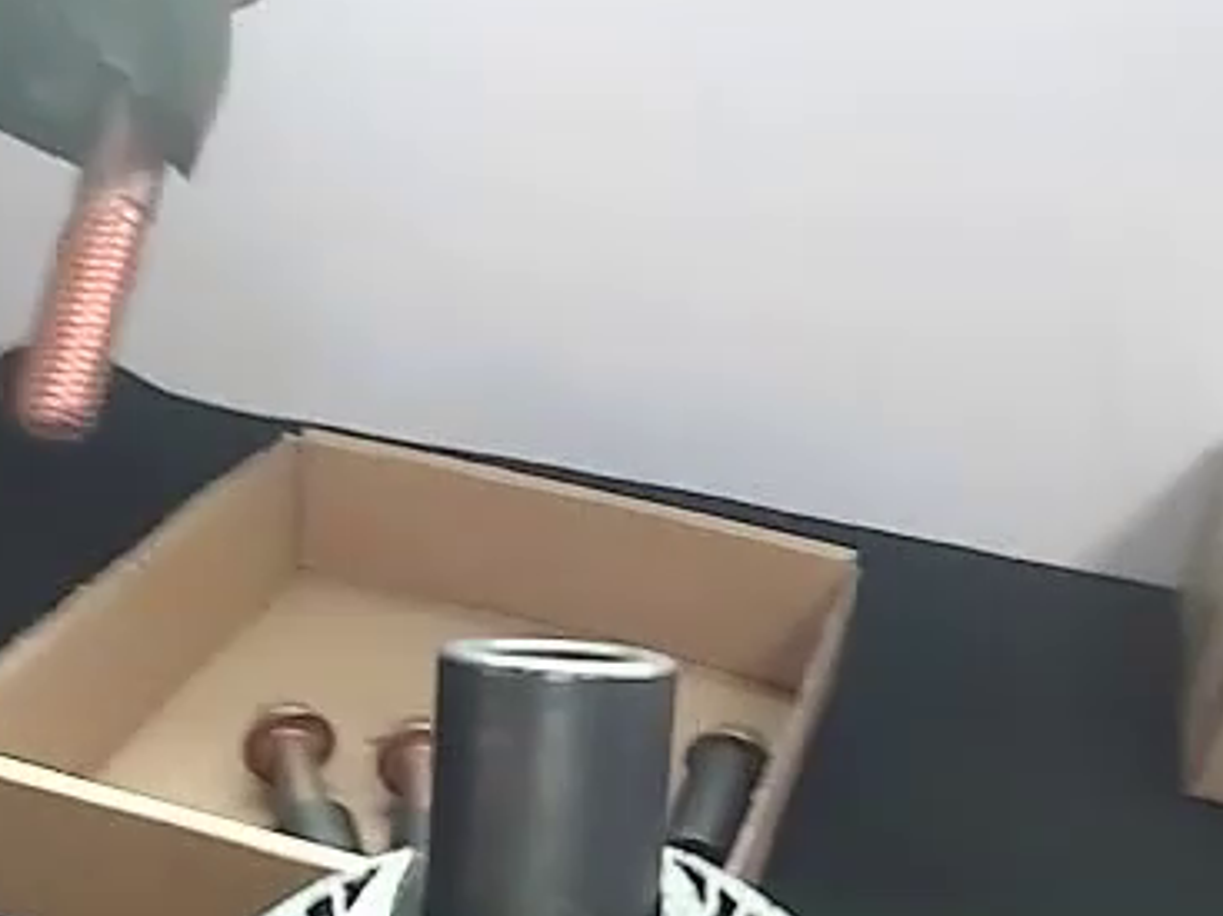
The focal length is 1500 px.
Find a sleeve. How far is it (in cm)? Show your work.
Pixel: (554, 764)
Edge pixels: (428, 880), (654, 896)
Span in pixels = sqrt((654 - 428)**2 + (896 - 880)**2) = 227 px
Real span ~ 1.8 cm
Depth = focal length * real span / span in pixels = 1500 * 1.8 / 227 = 11.9 cm
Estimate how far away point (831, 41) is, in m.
0.405
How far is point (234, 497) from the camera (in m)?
0.382
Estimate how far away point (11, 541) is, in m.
0.431
